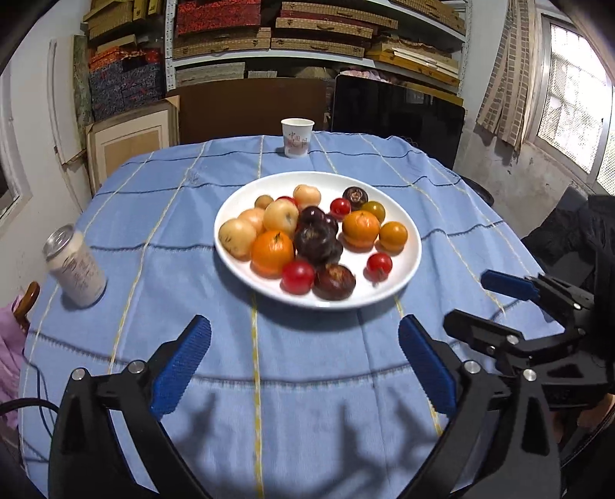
Between the spot at pixel (280, 63) and the spot at pixel (364, 177), the lens is nearest to the spot at pixel (364, 177).
From the lens, the spot at pixel (340, 144) is about 0.596 m away.
Of the spot at pixel (167, 390) and the spot at pixel (232, 388), the lower depth value goes to the spot at pixel (167, 390).
The real-world distance between the spot at pixel (364, 177) and the spot at pixel (199, 73) is approximately 1.188 m.
The spot at pixel (167, 390) and the spot at pixel (188, 211) are 0.326 m apart.
